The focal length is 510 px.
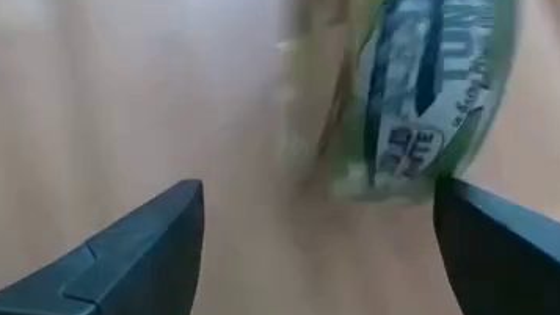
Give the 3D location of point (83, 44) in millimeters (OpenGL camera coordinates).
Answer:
(-64, 37, -164)

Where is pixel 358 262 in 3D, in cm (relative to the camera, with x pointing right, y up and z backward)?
(2.5, -3.3, -16.4)

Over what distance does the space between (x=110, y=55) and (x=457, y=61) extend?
11.6cm

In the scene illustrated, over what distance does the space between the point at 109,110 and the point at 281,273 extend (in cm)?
7.4

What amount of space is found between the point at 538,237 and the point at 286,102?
0.103 metres

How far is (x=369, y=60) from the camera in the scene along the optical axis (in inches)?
3.54

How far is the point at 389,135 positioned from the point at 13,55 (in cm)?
12.7

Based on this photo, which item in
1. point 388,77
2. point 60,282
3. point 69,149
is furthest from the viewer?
point 69,149

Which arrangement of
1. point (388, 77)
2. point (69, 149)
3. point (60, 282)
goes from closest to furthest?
point (60, 282) → point (388, 77) → point (69, 149)

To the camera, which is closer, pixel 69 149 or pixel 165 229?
pixel 165 229

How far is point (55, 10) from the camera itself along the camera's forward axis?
0.541 ft

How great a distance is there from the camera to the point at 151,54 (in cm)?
16.7

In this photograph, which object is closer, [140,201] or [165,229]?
[165,229]

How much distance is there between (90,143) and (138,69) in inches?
1.11

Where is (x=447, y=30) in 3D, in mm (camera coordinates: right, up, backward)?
(29, 22, -88)

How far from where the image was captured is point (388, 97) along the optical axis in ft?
0.301

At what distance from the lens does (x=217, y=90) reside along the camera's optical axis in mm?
168

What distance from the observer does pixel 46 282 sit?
6.4 centimetres

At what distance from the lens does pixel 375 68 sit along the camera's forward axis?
90 mm

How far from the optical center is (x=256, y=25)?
17.5 cm

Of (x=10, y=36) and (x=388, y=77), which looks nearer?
(x=388, y=77)

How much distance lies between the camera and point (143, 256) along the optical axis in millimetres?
71

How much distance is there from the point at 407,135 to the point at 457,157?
1.3cm
